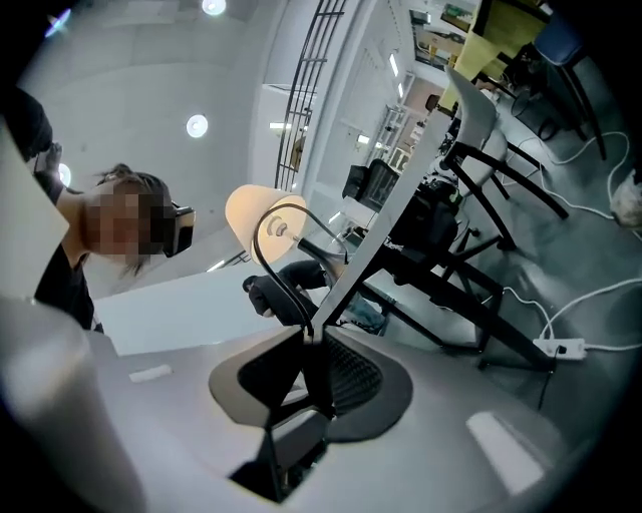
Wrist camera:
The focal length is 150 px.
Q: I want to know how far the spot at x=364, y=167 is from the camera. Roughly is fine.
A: It's roughly 104 cm from the lens.
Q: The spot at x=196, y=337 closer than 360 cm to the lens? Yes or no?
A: yes
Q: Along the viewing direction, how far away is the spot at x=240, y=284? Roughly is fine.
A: That's 224 cm.
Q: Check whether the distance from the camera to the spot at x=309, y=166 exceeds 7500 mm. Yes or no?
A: no
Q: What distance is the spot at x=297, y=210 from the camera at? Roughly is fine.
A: Roughly 42 cm.
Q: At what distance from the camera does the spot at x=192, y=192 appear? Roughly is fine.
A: Close to 356 cm.
